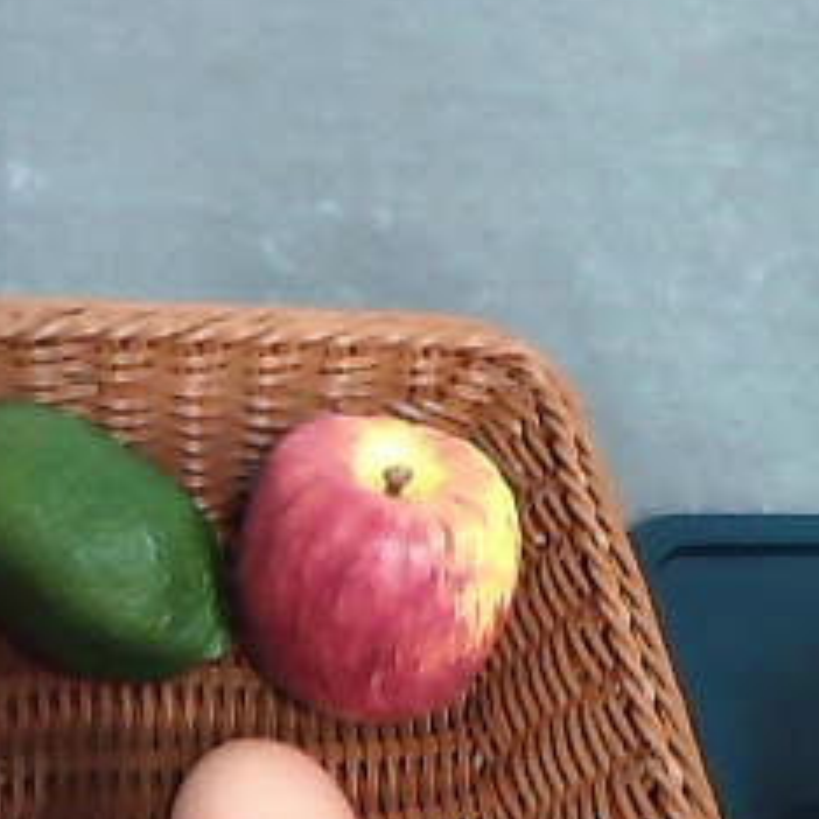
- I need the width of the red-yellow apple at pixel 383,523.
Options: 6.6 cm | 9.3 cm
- 6.6 cm
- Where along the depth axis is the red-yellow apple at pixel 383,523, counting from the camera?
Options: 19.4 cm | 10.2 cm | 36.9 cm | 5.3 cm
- 36.9 cm
